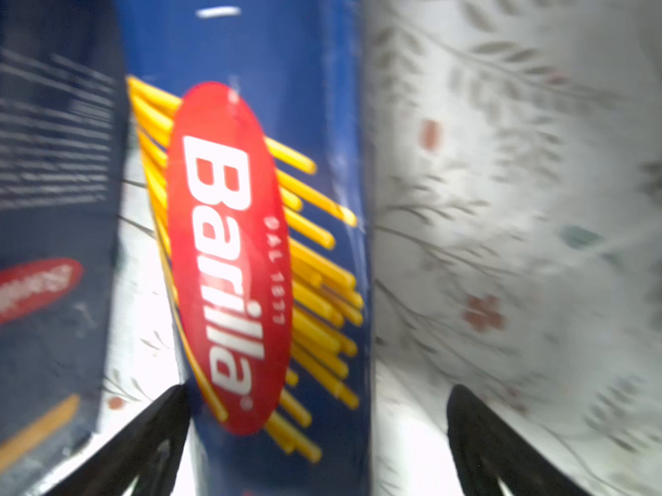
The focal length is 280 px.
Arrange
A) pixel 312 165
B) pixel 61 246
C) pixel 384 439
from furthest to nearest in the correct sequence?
pixel 384 439 > pixel 61 246 > pixel 312 165

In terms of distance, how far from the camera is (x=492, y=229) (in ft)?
0.32

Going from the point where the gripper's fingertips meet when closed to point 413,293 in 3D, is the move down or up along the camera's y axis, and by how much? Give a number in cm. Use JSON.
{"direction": "up", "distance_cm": 3.3}

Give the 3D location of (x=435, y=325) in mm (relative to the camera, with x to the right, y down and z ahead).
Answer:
(39, 27, 107)

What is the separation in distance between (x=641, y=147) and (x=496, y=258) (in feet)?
0.16

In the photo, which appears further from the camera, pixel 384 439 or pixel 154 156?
pixel 384 439

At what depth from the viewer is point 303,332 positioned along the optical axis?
7.1 cm

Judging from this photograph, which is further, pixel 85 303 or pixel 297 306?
pixel 85 303

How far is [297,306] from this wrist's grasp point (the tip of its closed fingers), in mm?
44

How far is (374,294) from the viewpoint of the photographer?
0.355 feet

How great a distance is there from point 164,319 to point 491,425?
129 millimetres

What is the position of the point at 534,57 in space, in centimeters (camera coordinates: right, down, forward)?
(6.3, -5.5, 8.8)

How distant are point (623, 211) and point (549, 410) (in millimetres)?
69

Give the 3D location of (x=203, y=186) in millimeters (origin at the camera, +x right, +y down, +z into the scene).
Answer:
(-31, -14, 65)

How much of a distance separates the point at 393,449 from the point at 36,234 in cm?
14.9

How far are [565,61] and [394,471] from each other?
0.15 meters

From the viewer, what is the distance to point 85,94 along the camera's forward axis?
3.49 inches

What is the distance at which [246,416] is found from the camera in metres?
0.08

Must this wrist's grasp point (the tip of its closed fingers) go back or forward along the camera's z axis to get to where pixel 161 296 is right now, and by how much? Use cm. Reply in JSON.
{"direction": "forward", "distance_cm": 2.7}

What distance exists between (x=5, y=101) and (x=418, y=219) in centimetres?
12.4

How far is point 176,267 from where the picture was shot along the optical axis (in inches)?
2.80

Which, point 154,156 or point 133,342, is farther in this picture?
point 133,342

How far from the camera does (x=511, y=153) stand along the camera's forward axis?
9.3 cm

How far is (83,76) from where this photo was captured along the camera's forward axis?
8.6 centimetres

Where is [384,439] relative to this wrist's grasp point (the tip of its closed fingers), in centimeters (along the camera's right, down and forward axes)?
(2.8, 2.7, 2.4)

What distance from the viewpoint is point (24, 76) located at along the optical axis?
0.234ft

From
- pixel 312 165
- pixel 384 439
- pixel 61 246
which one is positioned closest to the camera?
pixel 312 165
